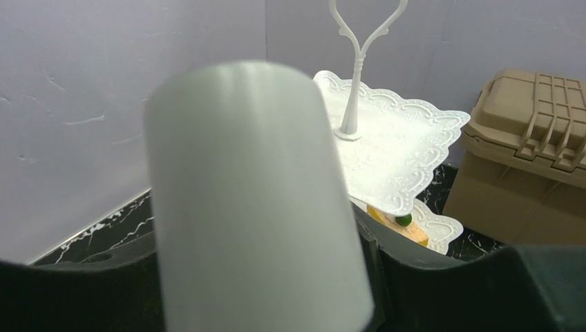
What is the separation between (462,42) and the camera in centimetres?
56.6

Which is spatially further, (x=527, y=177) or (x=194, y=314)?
(x=527, y=177)

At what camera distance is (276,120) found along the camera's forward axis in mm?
82

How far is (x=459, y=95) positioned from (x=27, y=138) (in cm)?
74.0

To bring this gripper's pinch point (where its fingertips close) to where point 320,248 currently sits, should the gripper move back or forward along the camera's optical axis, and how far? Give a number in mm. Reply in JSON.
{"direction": "back", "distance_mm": 72}

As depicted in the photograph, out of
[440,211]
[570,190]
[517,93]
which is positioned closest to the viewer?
[570,190]

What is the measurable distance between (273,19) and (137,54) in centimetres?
36.9

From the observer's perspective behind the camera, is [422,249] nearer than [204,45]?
Yes

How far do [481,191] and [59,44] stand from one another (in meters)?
0.63

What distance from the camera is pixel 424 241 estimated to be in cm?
26.2

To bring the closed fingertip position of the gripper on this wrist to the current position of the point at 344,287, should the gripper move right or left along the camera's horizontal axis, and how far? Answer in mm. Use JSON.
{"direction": "right", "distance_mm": 21}

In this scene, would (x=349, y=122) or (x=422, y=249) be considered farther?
(x=349, y=122)

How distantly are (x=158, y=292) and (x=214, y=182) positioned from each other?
0.03 metres

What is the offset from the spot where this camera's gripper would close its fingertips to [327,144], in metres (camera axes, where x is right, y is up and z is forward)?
(0.019, 0.025, -0.053)

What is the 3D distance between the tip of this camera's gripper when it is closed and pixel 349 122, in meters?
0.11

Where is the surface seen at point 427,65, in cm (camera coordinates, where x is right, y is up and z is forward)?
(27.6, 21.4, 61.5)

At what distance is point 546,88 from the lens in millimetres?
441

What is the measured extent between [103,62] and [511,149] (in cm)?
59.1

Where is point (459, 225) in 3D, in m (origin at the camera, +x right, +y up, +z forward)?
(0.171, -0.058, 0.306)

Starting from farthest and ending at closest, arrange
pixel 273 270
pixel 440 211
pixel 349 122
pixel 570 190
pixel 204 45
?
1. pixel 204 45
2. pixel 440 211
3. pixel 570 190
4. pixel 349 122
5. pixel 273 270

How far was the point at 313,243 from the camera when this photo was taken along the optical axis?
7.7cm

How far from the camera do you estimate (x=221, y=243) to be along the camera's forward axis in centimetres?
7.1

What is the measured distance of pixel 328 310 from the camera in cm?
7.3

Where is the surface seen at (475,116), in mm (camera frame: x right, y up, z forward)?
(255, 73, 416)

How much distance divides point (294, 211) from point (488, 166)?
0.43m

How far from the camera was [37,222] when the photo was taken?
452 millimetres

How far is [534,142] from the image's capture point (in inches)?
14.45
